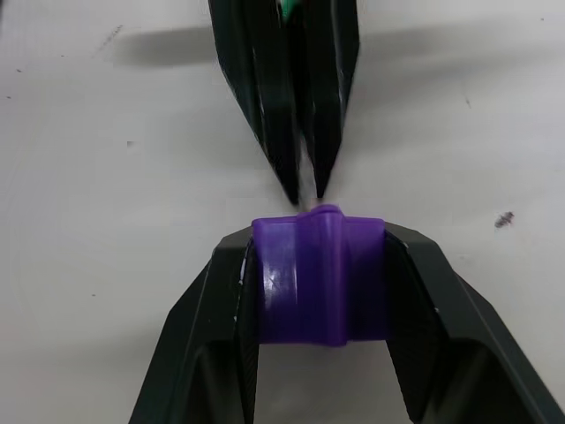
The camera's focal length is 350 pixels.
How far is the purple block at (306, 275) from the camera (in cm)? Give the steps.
Real span ≈ 2.8 cm
Opposite edges: (259, 277), (383, 274)
Span in the image = √((383 − 259)² + (277 − 274)²) = 124 px
Depth = focal length × real span / span in the image = 350 × 2.8 / 124 = 7.9 cm
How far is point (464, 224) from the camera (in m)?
0.10
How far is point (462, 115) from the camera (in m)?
0.12
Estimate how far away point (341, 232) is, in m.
0.08
